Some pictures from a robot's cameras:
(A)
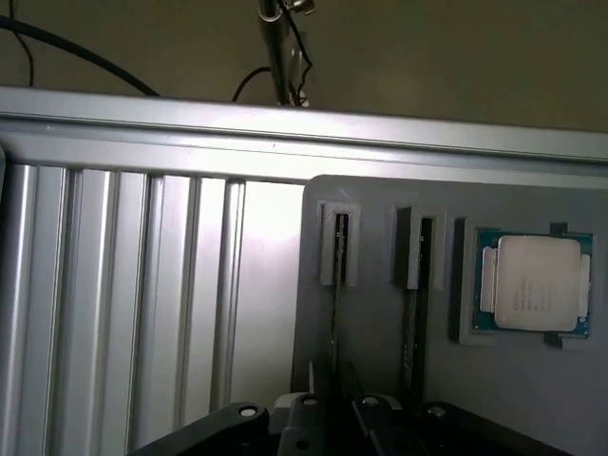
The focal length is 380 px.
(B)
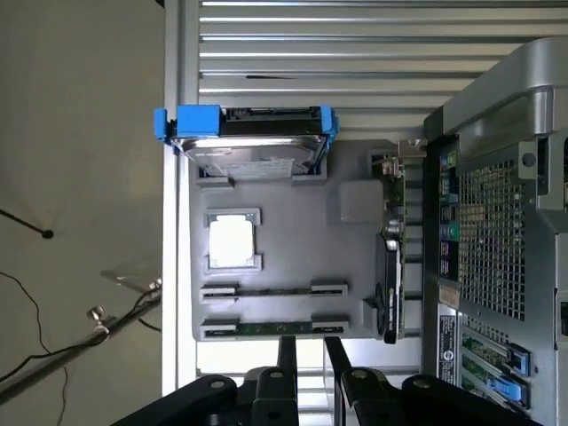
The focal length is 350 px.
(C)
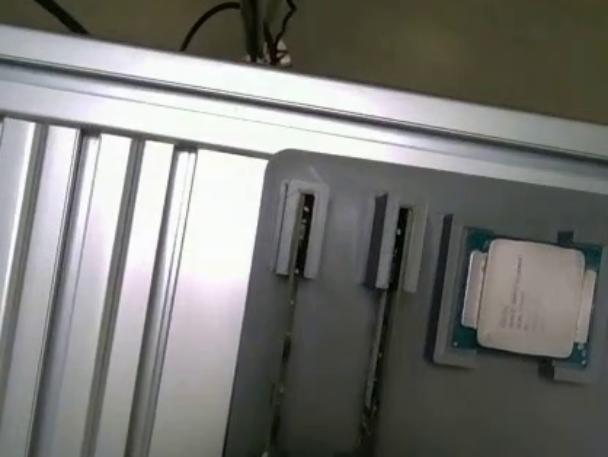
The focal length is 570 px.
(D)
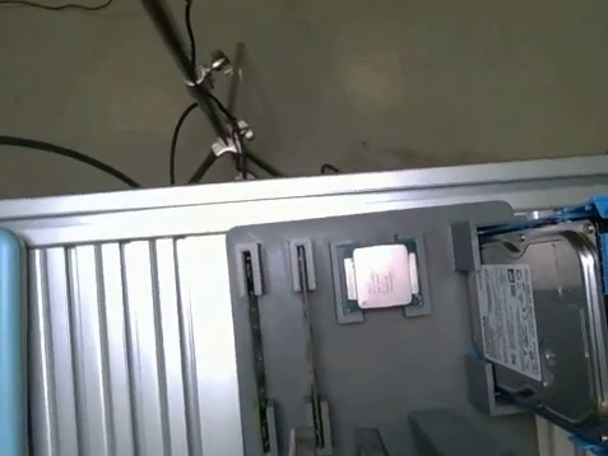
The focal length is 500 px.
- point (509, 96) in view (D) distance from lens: 1268 mm.
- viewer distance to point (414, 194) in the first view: 178 mm.
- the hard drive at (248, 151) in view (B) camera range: 238 mm.
